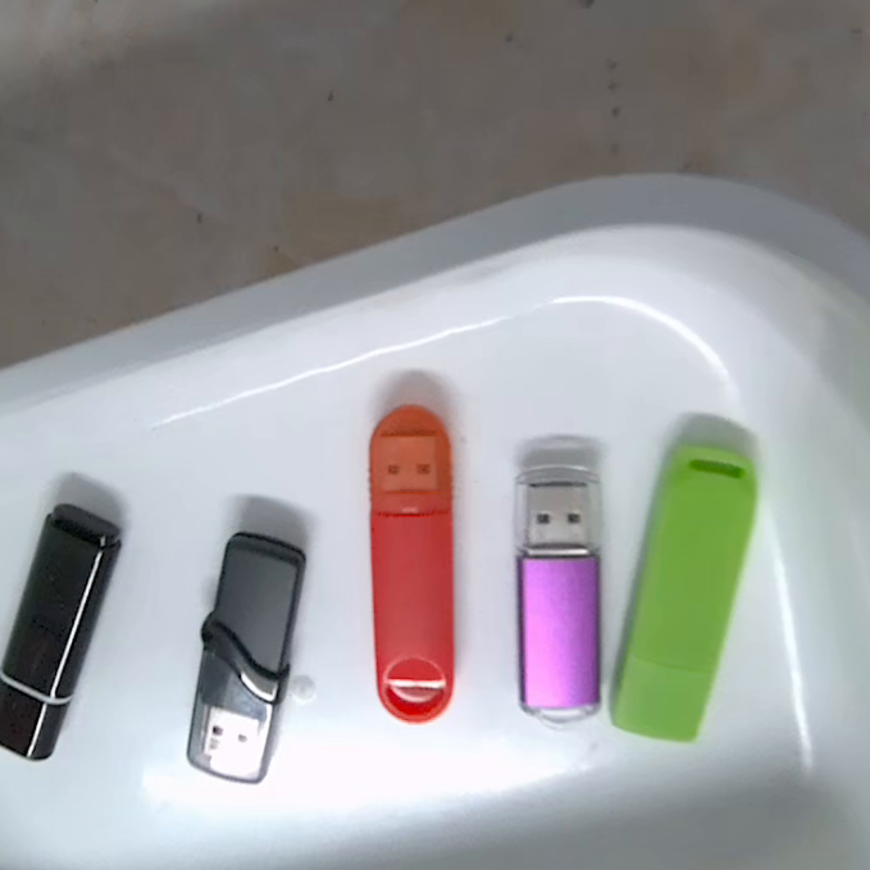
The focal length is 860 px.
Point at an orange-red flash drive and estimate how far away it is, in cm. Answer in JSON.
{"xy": [408, 445], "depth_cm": 17.6}
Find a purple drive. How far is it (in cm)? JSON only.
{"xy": [552, 492], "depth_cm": 17.5}
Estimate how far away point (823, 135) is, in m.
0.162
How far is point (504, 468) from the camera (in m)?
0.180
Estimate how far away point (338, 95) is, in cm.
17.1
